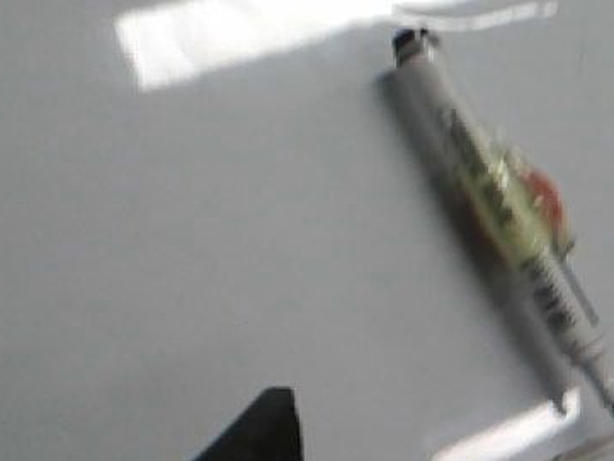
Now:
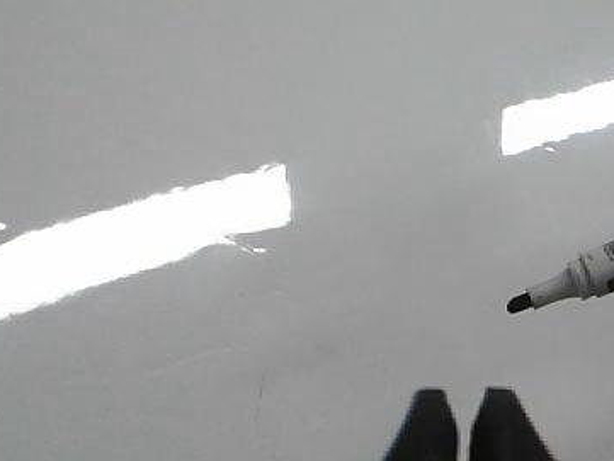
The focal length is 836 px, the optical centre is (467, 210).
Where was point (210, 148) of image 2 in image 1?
out of view
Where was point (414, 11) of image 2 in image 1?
out of view
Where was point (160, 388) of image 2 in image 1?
[480, 34]
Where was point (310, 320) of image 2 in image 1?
out of view
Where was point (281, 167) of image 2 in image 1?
out of view
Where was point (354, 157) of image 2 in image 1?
out of view
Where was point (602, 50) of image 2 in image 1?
out of view
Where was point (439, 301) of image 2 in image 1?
out of view
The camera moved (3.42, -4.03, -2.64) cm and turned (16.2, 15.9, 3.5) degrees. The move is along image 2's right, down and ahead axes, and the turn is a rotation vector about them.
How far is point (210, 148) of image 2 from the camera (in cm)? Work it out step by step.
Same point in image 1: out of view, so can't triangulate
Depth by eye ~ 35.5 cm
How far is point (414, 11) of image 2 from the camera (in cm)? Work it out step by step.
Same point in image 1: out of view, so can't triangulate
Depth by eye ~ 47.2 cm
